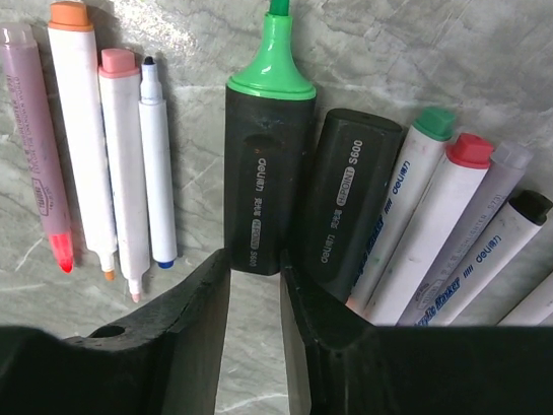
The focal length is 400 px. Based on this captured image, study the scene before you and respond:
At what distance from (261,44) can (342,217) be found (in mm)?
61

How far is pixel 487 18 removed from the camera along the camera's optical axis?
4.40 inches

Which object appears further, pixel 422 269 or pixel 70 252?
pixel 70 252

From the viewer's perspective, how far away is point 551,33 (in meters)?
0.112

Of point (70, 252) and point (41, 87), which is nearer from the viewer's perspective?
point (41, 87)

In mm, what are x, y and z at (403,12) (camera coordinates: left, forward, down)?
(-36, 114, -55)

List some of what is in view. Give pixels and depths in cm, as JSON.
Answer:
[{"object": "capped black highlighter", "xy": [346, 202], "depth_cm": 13.4}, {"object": "red cap", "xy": [470, 150], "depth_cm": 11.4}, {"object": "green cap", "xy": [434, 123], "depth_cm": 12.1}]

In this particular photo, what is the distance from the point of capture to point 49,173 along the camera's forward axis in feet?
0.490

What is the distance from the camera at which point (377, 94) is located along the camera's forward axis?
0.416 ft

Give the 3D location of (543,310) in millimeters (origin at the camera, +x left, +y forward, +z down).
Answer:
(-102, 153, 40)

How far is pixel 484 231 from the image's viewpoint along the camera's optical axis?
142mm

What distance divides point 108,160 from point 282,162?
6.6 centimetres

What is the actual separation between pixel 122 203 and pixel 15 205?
0.060 metres

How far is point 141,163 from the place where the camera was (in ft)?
0.482

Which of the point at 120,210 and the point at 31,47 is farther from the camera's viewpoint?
the point at 120,210

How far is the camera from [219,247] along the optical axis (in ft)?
0.552

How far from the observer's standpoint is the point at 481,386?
3.2 centimetres
